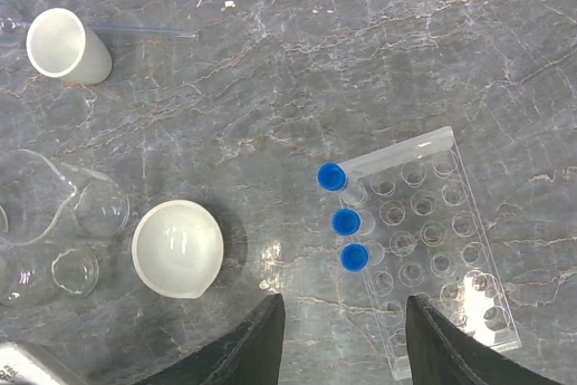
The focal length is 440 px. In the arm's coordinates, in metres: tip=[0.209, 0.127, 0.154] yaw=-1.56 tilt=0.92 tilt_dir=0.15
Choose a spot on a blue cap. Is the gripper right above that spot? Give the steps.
Blue cap: at (354, 257)
Where the gripper would land: (385, 285)
Offset right in the image ≈ -0.007 m
Offset up in the image ≈ 0.017 m
Image right, in the arm's axes = (cos(yaw), sin(yaw)) = (cos(-1.56), sin(-1.56)) = (0.011, -1.000)
Image up, in the arm's axes = (-sin(yaw), cos(yaw)) = (1.000, 0.011)
Move = offset right × image right + offset up × image up = -0.007 × (0.011, -1.000) + 0.017 × (1.000, 0.011) = (0.017, 0.007) m
Target = tip + move = (0.209, 0.127) + (0.017, 0.007) = (0.226, 0.134) m
Distance to move = √(0.017² + 0.007²) = 0.018 m
Lined up (within 0.02 m)? 0.018 < 0.02, so yes
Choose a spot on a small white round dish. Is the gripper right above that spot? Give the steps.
Small white round dish: at (178, 242)
Where the gripper would land: (385, 285)
Offset right in the image ≈ -0.140 m
Offset up in the image ≈ 0.030 m
Image right, in the arm's axes = (cos(yaw), sin(yaw)) = (cos(-1.56), sin(-1.56)) = (0.011, -1.000)
Image up, in the arm's axes = (-sin(yaw), cos(yaw)) = (1.000, 0.011)
Move = offset right × image right + offset up × image up = -0.140 × (0.011, -1.000) + 0.030 × (1.000, 0.011) = (0.028, 0.140) m
Target = tip + move = (0.209, 0.127) + (0.028, 0.140) = (0.237, 0.267) m
Distance to move = √(0.028² + 0.140²) = 0.143 m
Lined up (within 0.02 m)? 0.143 ≥ 0.02, so no
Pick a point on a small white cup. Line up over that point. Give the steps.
Small white cup: at (66, 50)
Where the gripper would land: (385, 285)
Offset right in the image ≈ -0.220 m
Offset up in the image ≈ 0.166 m
Image right, in the arm's axes = (cos(yaw), sin(yaw)) = (cos(-1.56), sin(-1.56)) = (0.011, -1.000)
Image up, in the arm's axes = (-sin(yaw), cos(yaw)) = (1.000, 0.011)
Move = offset right × image right + offset up × image up = -0.220 × (0.011, -1.000) + 0.166 × (1.000, 0.011) = (0.164, 0.222) m
Target = tip + move = (0.209, 0.127) + (0.164, 0.222) = (0.373, 0.349) m
Distance to move = √(0.164² + 0.222²) = 0.276 m
Lined up already (within 0.02 m)? 0.276 ≥ 0.02, so no
